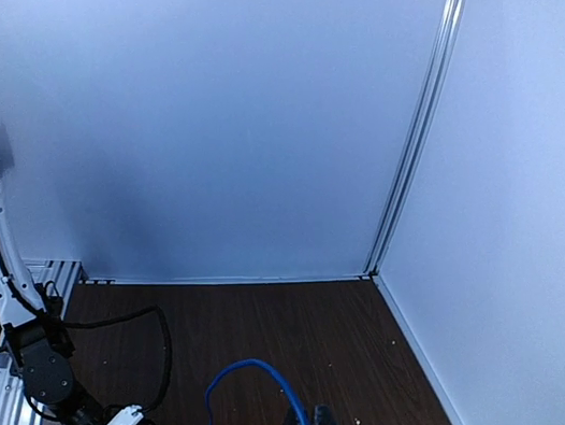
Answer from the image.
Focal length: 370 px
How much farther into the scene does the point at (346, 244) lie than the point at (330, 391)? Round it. Just about 0.29 meters.
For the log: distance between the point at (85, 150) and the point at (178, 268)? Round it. roughly 0.34 meters
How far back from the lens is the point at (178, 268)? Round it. About 0.82 meters.
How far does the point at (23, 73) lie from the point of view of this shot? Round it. The camera is 0.52 meters from the point at (23, 73).
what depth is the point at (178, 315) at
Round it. Roughly 0.69 meters.
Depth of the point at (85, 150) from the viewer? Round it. Roughly 0.63 meters.
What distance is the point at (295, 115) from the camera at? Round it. Roughly 0.68 meters.
